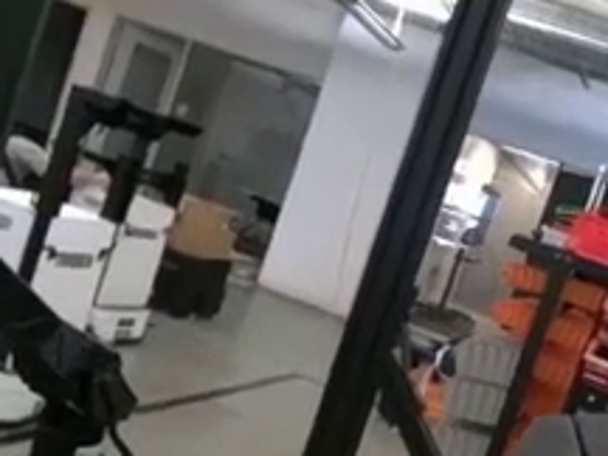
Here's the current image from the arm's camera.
Estimate how far from the lens point (x=572, y=122) is.
Answer:
Approximately 4.78 metres.
Checking: how far is point (x=153, y=358) from my camera right now?
Answer:
4.45 metres, roughly.
When you look at this photo, can you tell me which of the two, point (x=567, y=52) or point (x=57, y=178), is positioned farther away from the camera that took it?
Answer:
I'd go with point (x=567, y=52).
Quick sanity check: point (x=204, y=282) more than 3 metres out from the camera? Return a boolean.
Answer:
True
Point (x=153, y=358) and point (x=57, y=178): distance?
Answer:
Somewhere around 1.52 metres.
How far is point (x=567, y=52) to point (x=367, y=1)?
Answer:
Close to 1.13 metres.
distance from camera to point (x=367, y=1)?
Answer:
Around 5.12 metres.
